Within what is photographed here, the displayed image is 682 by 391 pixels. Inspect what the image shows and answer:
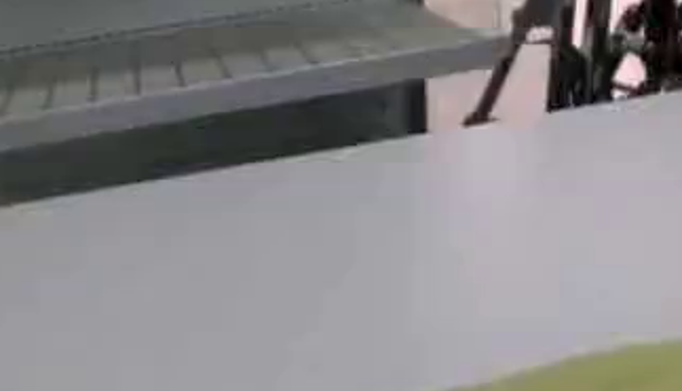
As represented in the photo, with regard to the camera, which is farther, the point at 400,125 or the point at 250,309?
the point at 400,125

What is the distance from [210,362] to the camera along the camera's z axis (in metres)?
0.265

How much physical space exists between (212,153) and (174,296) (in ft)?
3.027

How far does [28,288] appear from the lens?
1.057ft

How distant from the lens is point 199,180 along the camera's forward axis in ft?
1.419

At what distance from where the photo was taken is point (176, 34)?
1.126 metres

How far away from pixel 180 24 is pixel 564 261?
976 millimetres

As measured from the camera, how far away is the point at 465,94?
1415mm

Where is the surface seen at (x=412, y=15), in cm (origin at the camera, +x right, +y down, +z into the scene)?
(10.5, -27.2, 111.2)

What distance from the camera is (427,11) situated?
1132 millimetres

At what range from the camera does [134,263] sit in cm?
34.1

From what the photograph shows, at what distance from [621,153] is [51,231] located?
1.093 ft

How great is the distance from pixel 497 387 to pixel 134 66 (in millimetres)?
843

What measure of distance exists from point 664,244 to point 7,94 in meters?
0.840

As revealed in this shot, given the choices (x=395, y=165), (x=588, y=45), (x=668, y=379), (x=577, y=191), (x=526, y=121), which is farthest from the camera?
(x=588, y=45)

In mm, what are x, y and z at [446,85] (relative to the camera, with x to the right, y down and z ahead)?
(195, -205, 1381)

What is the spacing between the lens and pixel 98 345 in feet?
0.912

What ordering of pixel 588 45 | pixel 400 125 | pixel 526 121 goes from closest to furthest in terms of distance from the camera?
pixel 526 121 → pixel 588 45 → pixel 400 125

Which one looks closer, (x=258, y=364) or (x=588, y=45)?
(x=258, y=364)

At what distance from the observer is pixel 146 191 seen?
0.424m

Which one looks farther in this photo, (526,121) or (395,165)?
(526,121)

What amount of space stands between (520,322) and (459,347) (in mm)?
30

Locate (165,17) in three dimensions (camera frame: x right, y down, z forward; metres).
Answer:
(-0.293, -0.293, 1.159)
